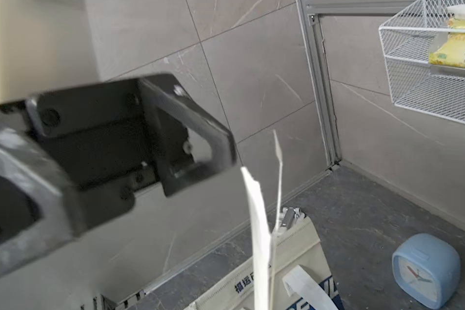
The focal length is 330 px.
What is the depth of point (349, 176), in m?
0.909
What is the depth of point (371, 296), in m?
0.605
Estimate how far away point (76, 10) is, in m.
0.168
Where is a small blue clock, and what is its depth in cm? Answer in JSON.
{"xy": [425, 271], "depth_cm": 52.7}
